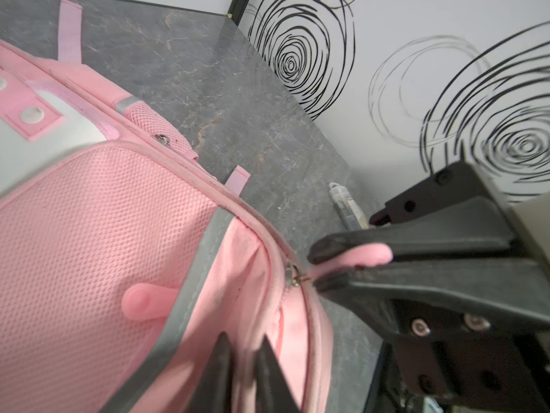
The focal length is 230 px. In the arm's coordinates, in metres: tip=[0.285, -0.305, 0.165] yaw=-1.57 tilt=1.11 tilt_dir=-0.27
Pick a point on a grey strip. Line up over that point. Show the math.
Grey strip: at (177, 323)
Spot straight below the gripper: (158, 360)
Offset right in the image ≈ -0.023 m, ignoring height (the point only appears right of the landing spot because of the viewpoint)
Offset up in the image ≈ 0.008 m
Image right, in the arm's axes = (cos(yaw), sin(yaw)) = (cos(-1.57), sin(-1.57)) = (0.001, -1.000)
Image up, in the arm's axes = (-sin(yaw), cos(yaw)) = (1.000, 0.001)
Move = offset right · image right + offset up · image up = -0.023 · (0.001, -1.000) + 0.008 · (1.000, 0.001) = (0.008, 0.023) m
Target = tip + move = (0.285, -0.305) + (0.008, 0.023) = (0.293, -0.282) m
Length of the move = √(0.008² + 0.023²) = 0.024 m
Lined up to begin with (within 0.02 m)? 0.024 ≥ 0.02, so no
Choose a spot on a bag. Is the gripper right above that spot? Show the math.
Bag: at (92, 258)
Spot straight below the gripper: (158, 360)
Offset right in the image ≈ -0.064 m
Offset up in the image ≈ 0.037 m
Image right, in the arm's axes = (cos(yaw), sin(yaw)) = (cos(-1.57), sin(-1.57)) = (0.001, -1.000)
Image up, in the arm's axes = (-sin(yaw), cos(yaw)) = (1.000, 0.001)
Move = offset right · image right + offset up · image up = -0.064 · (0.001, -1.000) + 0.037 · (1.000, 0.001) = (0.037, 0.064) m
Target = tip + move = (0.285, -0.305) + (0.037, 0.064) = (0.322, -0.241) m
Length of the move = √(0.037² + 0.064²) = 0.074 m
Lined up (within 0.02 m)? 0.074 ≥ 0.02, so no
